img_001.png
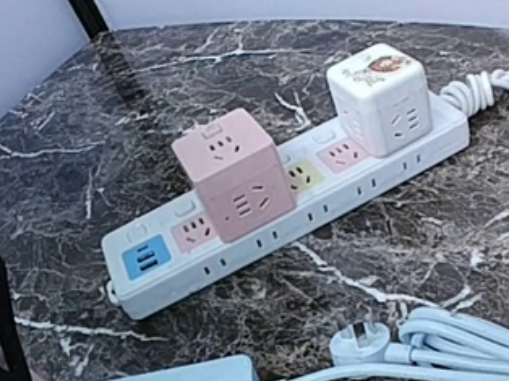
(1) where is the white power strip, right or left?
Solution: left
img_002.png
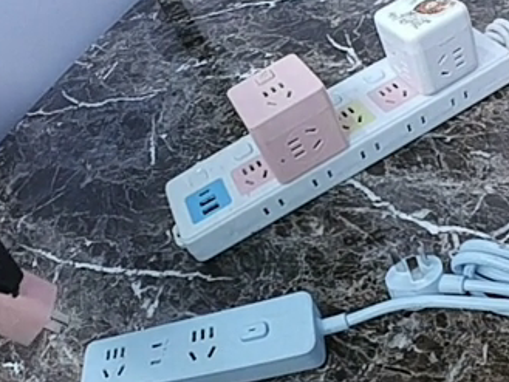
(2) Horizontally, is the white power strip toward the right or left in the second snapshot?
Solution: right
